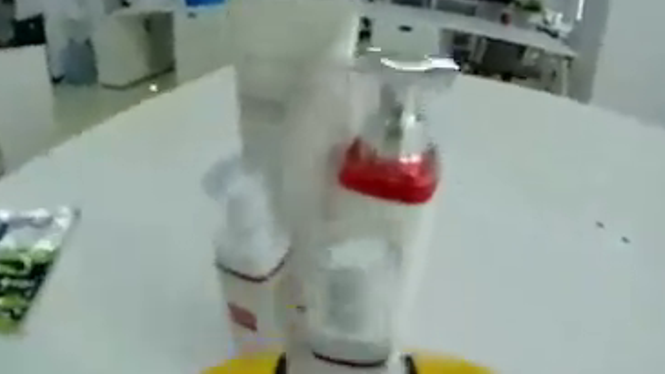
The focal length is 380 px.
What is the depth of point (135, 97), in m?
2.811
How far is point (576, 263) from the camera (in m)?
0.282
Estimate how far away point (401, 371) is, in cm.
19.9
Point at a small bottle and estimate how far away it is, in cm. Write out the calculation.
Position in the image: (254, 245)
Edges: (217, 263), (286, 263)
Apparent size = 286 - 217 = 69 px
True size ~ 2.9 cm
Depth = focal length * true size / apparent size = 380 * 2.9 / 69 = 16.0 cm
